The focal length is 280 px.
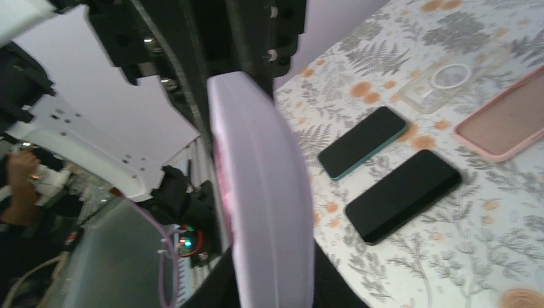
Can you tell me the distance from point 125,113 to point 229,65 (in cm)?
72.1

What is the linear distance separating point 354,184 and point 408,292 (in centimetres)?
16.3

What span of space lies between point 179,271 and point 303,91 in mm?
464

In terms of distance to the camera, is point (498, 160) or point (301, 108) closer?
point (498, 160)

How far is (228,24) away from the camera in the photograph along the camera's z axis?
0.306ft

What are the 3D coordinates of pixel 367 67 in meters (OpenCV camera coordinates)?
(0.193, -0.183, 0.565)

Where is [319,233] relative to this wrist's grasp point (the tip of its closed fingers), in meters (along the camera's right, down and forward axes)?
(0.066, 0.081, 0.315)

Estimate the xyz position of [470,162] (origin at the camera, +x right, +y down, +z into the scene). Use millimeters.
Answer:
(250, 8, 345)

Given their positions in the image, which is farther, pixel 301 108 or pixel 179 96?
pixel 301 108

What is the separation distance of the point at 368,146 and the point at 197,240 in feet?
1.17

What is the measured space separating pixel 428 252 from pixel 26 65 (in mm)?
530

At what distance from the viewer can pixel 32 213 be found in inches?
49.17

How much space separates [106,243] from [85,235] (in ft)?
0.56

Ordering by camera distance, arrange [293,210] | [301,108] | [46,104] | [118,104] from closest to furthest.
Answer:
1. [293,210]
2. [46,104]
3. [301,108]
4. [118,104]

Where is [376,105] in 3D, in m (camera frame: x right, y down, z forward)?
(0.185, -0.091, 0.490)

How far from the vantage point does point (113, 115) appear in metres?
0.71

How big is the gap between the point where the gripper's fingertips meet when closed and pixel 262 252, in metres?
0.04

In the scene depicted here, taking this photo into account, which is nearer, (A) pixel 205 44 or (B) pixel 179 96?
(A) pixel 205 44

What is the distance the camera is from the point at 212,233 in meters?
0.52

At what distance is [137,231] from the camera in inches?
27.63

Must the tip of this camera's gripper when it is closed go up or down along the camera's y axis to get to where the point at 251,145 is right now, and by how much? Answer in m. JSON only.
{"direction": "up", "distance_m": 0.036}

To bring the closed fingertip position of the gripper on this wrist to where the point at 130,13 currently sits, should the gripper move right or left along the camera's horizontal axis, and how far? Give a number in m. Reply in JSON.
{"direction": "left", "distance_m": 0.064}

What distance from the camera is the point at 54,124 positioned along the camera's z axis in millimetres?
355

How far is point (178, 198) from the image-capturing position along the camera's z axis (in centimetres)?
48.8

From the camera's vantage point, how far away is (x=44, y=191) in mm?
1201

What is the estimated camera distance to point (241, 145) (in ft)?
0.20

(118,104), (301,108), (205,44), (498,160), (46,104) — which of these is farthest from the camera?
(118,104)
